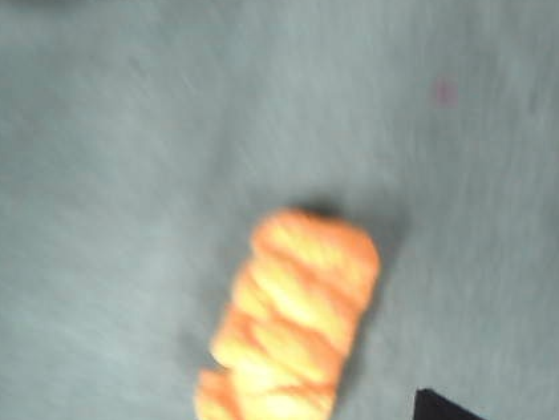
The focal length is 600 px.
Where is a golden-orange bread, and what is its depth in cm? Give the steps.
Position in the image: (302, 295)
Edges: (226, 314), (346, 357)
Span in the image = sqrt((346 - 226)^2 + (357 - 314)^2) = 127 px
Real span ≈ 5.3 cm
Distance from the camera = focal length * real span / span in the image = 600 * 5.3 / 127 = 25.0 cm
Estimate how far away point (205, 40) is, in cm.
31.1
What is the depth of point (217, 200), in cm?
30.1
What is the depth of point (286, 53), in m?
0.298
